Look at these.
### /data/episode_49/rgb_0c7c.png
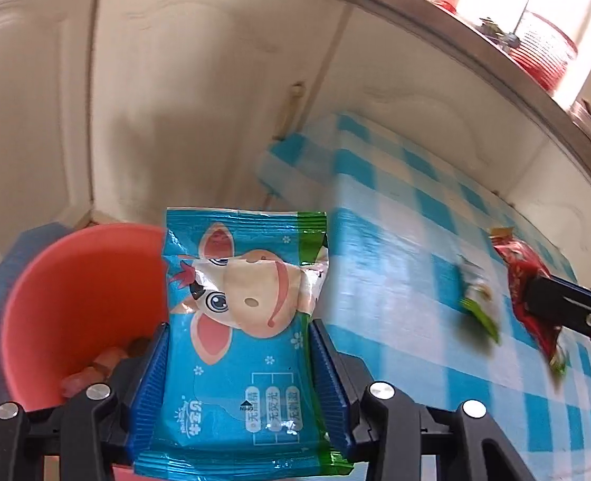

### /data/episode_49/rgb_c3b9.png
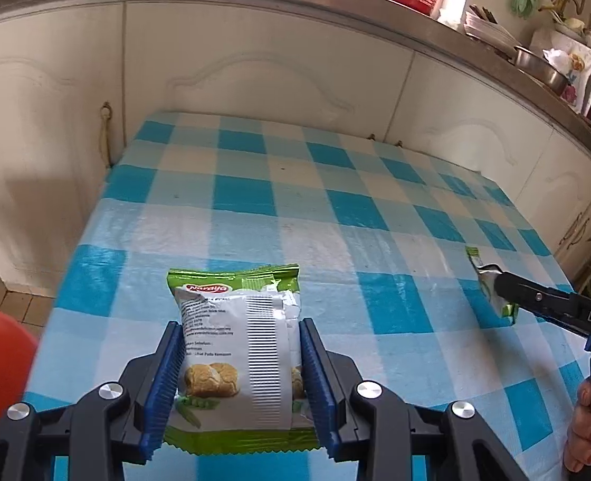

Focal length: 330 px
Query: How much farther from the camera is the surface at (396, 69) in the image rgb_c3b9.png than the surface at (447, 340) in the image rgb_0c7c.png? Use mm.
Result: 202
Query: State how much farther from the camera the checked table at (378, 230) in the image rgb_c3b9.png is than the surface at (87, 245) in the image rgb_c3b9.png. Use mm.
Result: 106
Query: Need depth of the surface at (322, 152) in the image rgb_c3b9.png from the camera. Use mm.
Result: 402
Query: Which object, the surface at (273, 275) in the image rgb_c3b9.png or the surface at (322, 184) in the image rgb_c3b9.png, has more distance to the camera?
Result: surface at (322, 184) in the image rgb_c3b9.png
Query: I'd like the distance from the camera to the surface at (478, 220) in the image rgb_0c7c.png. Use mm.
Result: 396
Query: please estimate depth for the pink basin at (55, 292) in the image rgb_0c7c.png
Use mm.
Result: 225
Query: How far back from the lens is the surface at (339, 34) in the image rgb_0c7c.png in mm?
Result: 404
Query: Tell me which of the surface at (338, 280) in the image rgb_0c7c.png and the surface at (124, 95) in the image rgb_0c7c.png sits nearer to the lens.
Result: surface at (338, 280) in the image rgb_0c7c.png
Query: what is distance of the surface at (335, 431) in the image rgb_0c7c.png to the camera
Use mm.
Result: 77
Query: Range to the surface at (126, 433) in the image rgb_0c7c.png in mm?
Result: 61
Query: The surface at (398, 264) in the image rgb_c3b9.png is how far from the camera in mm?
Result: 272
